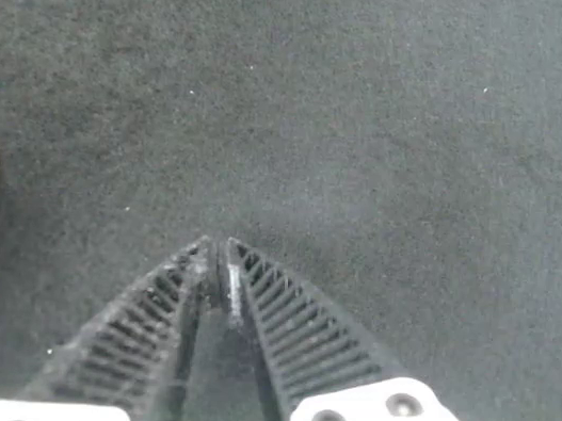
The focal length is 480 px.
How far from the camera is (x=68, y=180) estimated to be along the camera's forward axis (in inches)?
5.62

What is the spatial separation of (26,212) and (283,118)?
8.6 cm

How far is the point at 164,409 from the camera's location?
9.1 cm

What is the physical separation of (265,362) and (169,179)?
7.5 centimetres

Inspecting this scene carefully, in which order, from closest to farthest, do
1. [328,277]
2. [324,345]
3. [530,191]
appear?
1. [324,345]
2. [328,277]
3. [530,191]

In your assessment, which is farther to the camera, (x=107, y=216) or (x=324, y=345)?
(x=107, y=216)

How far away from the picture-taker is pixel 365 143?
0.569 feet

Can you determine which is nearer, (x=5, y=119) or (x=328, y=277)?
(x=5, y=119)

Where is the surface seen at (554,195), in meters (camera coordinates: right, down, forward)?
(0.106, -0.006, 0.194)

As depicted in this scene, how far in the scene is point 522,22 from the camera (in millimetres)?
203

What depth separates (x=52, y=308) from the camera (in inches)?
5.40

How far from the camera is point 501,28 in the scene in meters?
0.199

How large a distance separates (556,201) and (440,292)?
6.3 cm

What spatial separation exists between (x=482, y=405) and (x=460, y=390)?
0.010 meters

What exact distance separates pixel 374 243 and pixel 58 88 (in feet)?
0.376

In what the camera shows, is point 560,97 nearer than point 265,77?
No

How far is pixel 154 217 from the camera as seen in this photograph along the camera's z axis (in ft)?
0.487

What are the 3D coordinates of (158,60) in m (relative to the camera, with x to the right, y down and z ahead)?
(-0.040, -0.049, 0.156)

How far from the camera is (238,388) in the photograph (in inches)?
5.86

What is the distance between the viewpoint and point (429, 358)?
16.9 centimetres

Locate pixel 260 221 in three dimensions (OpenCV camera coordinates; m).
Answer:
(-0.007, 0.003, 0.158)

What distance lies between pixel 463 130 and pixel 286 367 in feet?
0.428

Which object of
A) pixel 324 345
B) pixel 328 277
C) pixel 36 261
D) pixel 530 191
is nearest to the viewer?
pixel 324 345
